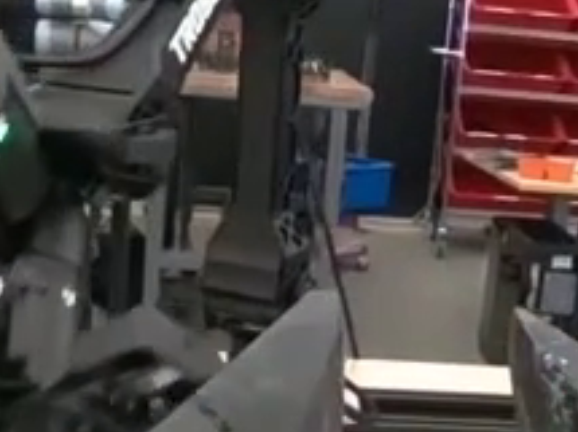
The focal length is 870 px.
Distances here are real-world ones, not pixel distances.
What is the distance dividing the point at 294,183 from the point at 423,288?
314.3 cm

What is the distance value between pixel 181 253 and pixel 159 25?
251.0 centimetres

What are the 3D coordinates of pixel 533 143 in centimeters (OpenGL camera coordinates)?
(121.8, 36.2, -425.0)

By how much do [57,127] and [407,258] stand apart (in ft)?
12.609

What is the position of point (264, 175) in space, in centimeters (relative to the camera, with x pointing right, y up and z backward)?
(-1.7, 3.0, -64.2)

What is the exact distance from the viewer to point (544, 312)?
279.9 centimetres

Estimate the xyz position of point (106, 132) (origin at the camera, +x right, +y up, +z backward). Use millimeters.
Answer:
(-83, 39, -403)

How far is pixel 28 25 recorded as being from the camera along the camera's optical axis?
2784mm

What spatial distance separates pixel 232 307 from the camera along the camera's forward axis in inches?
26.35

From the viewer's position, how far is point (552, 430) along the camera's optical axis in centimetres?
8.7

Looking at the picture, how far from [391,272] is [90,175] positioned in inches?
140.46

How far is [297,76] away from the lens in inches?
25.22

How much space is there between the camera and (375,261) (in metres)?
4.082

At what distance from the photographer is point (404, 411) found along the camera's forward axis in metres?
0.704

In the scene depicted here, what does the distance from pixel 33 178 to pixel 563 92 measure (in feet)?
13.715

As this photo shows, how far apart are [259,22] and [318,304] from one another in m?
0.541

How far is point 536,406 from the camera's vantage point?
9.2 centimetres

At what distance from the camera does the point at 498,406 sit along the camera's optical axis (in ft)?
2.380
